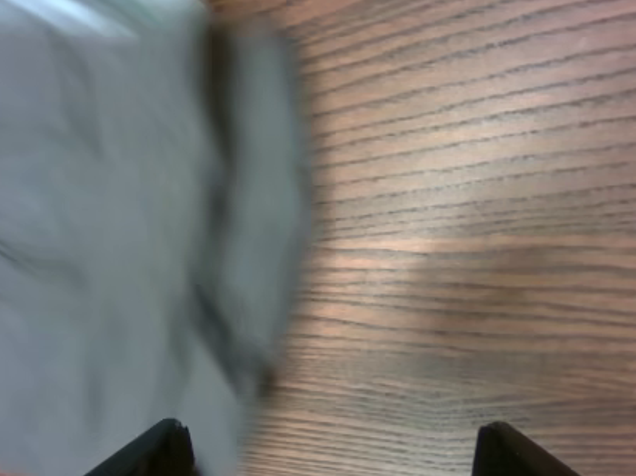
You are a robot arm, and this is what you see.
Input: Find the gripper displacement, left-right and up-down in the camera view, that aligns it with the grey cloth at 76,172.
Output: left 144 millimeters; up 2 millimeters
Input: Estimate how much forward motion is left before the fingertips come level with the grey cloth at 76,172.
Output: 203 millimeters
